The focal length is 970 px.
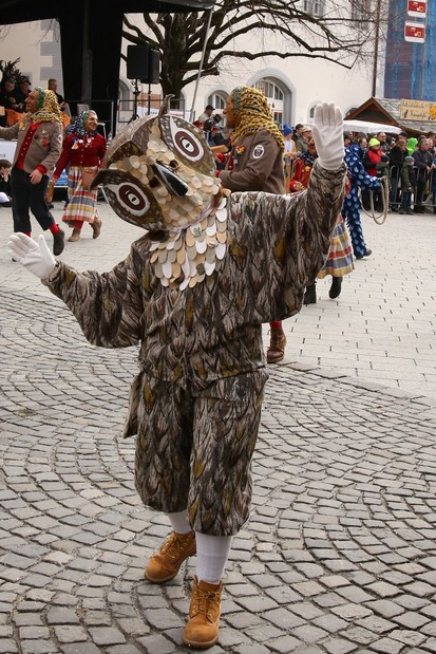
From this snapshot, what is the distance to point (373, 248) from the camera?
15.1 metres

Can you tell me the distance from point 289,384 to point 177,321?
3.49 m

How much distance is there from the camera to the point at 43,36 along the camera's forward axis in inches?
1065

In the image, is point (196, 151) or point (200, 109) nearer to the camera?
point (196, 151)

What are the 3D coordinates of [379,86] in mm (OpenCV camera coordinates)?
(6845, -10179, 40535)

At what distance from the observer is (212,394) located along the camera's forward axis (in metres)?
3.12

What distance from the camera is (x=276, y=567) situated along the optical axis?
12.5 ft

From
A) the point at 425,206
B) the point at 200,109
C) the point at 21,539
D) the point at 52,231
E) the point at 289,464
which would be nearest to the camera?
the point at 21,539

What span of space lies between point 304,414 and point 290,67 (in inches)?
1214

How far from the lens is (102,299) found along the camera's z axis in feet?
10.8

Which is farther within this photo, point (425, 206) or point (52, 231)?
point (425, 206)

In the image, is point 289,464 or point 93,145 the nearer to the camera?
point 289,464

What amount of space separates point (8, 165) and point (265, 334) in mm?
9955

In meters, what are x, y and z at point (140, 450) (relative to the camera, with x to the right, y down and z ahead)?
(-0.26, 0.41, 3.28)

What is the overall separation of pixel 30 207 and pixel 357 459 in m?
6.29

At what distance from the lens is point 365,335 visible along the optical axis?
8.23 m

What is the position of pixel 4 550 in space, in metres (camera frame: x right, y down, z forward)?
(-0.83, 0.86, 3.80)

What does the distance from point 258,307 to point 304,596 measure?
114 centimetres

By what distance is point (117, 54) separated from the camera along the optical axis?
20262 millimetres

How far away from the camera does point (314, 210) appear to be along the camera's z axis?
293cm

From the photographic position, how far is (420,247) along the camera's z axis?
15.4 m

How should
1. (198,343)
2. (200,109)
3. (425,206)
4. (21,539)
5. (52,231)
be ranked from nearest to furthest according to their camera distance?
(198,343), (21,539), (52,231), (425,206), (200,109)

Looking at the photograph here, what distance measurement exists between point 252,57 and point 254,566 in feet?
82.9
